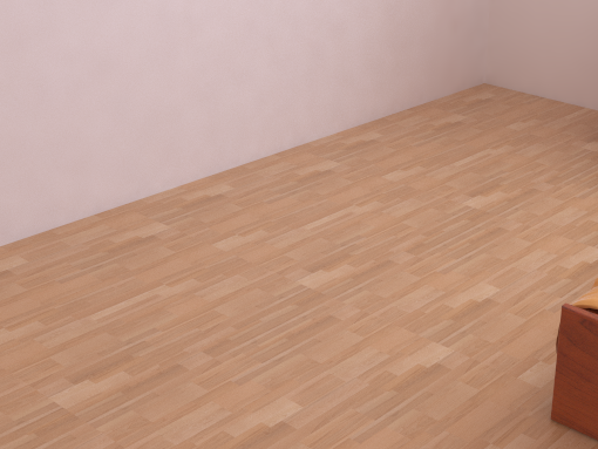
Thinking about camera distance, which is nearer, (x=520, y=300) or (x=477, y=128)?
(x=520, y=300)

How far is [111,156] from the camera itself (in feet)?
11.4

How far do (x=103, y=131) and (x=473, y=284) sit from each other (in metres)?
1.30

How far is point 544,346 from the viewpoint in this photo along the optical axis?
105 inches

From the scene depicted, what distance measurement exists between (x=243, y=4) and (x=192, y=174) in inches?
24.8

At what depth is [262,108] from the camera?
154 inches

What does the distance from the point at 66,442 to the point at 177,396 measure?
0.91 ft

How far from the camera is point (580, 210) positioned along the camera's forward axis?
3.50 meters

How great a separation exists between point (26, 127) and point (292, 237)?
34.3 inches

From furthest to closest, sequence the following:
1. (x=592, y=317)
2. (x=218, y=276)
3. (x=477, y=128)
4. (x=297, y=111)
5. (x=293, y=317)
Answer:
(x=477, y=128) > (x=297, y=111) > (x=218, y=276) > (x=293, y=317) > (x=592, y=317)

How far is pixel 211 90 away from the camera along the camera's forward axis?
3.70 metres

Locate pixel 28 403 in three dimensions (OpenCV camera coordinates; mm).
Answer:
(-618, 411, 2486)

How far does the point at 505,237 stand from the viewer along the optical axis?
10.8 ft

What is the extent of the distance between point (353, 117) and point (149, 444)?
88.6 inches

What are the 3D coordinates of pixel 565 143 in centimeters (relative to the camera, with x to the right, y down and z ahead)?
(108, -33, 414)

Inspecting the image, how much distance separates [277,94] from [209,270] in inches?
41.8

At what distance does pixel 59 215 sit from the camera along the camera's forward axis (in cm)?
340

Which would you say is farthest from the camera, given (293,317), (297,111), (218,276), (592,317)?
(297,111)

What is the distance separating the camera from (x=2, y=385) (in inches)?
101

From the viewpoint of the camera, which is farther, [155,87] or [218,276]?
[155,87]

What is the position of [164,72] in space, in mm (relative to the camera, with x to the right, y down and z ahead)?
(-448, -513, 3529)

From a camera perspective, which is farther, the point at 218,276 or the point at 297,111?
the point at 297,111

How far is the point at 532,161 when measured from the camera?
3.95 metres
